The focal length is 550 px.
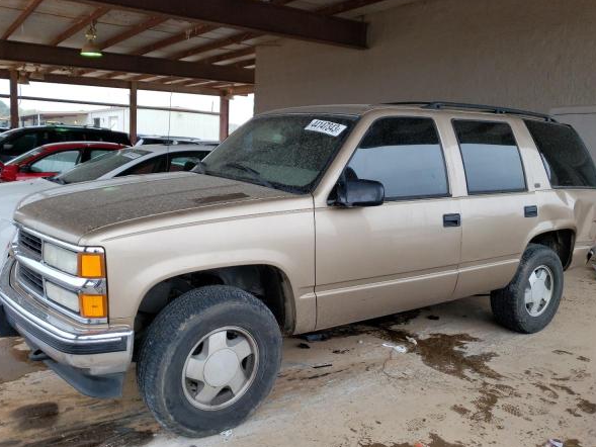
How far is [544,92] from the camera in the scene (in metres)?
8.55

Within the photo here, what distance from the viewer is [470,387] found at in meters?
3.97

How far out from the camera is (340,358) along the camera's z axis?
4.37 m

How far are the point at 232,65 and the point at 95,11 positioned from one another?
23.9ft

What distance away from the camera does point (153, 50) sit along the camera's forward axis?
1640cm

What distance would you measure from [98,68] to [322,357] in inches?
613

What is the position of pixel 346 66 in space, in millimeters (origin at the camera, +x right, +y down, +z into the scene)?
(1079, -3496, 12278)

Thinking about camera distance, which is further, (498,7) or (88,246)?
(498,7)

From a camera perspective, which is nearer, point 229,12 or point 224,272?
point 224,272

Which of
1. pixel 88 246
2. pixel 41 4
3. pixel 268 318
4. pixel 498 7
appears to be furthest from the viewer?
pixel 41 4

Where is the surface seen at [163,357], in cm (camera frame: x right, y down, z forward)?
(-70, 69, 288)

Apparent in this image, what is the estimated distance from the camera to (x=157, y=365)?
287cm

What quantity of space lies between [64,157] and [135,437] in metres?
6.33

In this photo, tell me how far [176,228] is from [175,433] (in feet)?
3.78

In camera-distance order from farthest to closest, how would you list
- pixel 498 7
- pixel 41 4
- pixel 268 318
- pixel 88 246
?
pixel 41 4 > pixel 498 7 > pixel 268 318 > pixel 88 246

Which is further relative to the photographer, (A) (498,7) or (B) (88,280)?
(A) (498,7)

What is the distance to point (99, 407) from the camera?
3517 mm

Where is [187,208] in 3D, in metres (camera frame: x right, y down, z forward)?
(-0.60, -0.08, 3.01)

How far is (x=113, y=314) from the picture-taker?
2730 millimetres

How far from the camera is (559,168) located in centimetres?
506

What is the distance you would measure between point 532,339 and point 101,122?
96.0ft

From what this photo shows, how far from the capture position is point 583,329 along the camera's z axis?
5350mm

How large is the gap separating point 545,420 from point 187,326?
238 centimetres
